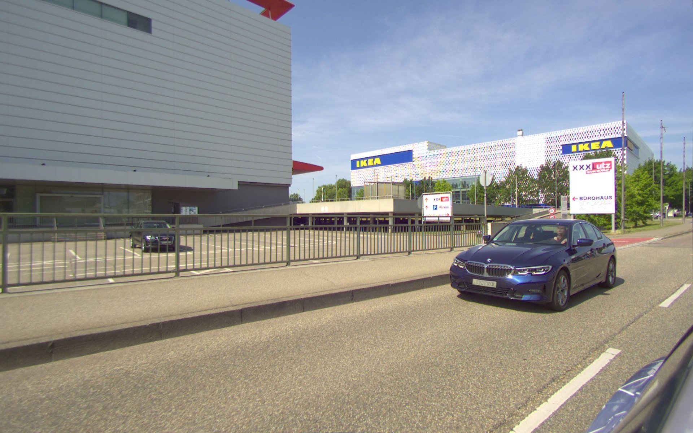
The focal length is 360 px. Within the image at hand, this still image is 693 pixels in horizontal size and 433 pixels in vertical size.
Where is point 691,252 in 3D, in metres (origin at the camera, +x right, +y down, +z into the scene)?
(14.51, 1.59, 14.86)

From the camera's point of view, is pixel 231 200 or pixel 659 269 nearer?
pixel 659 269

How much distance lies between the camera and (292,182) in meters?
49.9

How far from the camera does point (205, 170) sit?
41703mm

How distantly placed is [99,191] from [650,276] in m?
41.2

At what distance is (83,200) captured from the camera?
33.8 m

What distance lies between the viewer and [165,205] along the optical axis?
3943 centimetres

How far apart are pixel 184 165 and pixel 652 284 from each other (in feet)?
135

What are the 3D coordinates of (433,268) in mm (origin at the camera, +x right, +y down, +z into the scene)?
(2157, 1267, 8448)

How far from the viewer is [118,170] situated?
35.8 meters

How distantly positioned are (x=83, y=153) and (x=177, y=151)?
8581 millimetres

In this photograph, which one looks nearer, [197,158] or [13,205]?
[13,205]

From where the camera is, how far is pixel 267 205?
158 ft

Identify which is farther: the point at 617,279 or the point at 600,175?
the point at 600,175

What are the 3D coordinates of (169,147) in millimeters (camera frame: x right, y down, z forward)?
(-18805, -6853, 39116)

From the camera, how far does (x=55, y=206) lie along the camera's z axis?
106 feet

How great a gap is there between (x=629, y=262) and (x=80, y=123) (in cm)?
4171

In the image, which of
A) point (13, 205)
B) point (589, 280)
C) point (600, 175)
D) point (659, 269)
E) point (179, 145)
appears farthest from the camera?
point (179, 145)

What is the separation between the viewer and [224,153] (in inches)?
1707

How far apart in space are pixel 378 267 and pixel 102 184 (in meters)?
36.6

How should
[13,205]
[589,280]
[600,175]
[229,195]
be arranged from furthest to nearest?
1. [229,195]
2. [13,205]
3. [600,175]
4. [589,280]

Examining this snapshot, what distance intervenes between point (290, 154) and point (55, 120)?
2558 centimetres

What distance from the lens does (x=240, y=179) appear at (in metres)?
44.7
